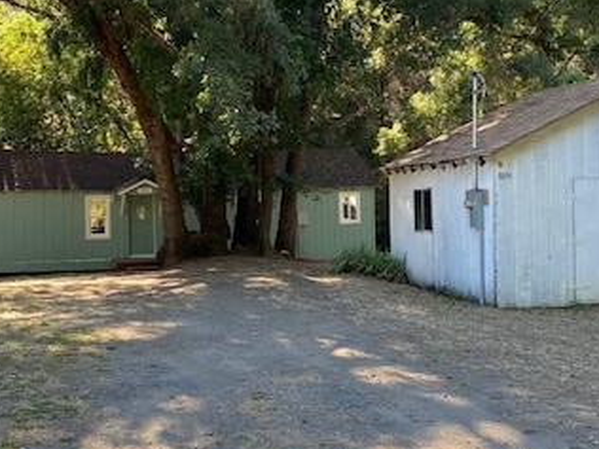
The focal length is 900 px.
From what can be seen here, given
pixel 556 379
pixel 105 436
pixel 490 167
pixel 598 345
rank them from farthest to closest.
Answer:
pixel 490 167 → pixel 598 345 → pixel 556 379 → pixel 105 436

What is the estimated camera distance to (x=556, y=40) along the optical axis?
24397 mm

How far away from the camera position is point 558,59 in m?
25.0

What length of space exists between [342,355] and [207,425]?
10.0 ft

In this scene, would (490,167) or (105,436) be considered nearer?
(105,436)

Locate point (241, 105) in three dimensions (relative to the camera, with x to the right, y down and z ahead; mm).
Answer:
(-970, -2006, 15135)

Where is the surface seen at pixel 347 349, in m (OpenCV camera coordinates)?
(0.50, 1.28, 9.30)

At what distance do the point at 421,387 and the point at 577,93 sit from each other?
29.0ft

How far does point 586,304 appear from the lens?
13.5 m

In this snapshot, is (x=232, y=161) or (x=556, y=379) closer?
(x=556, y=379)

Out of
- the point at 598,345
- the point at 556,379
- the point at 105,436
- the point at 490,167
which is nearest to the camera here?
the point at 105,436

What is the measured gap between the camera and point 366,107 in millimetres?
26920

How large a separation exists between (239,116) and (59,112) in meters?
18.4

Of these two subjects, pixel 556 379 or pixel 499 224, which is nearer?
pixel 556 379

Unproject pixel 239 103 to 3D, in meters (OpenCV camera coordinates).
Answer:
(-1.00, -2.03, 15.05)

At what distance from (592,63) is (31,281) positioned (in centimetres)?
1613

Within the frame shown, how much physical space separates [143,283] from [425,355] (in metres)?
9.12

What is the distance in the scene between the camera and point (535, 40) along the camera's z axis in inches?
962

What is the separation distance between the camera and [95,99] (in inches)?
1043

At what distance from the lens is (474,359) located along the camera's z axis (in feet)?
29.0

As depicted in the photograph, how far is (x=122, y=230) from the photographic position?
83.3 ft

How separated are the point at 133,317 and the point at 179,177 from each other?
10.7 meters

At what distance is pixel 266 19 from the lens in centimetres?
1446
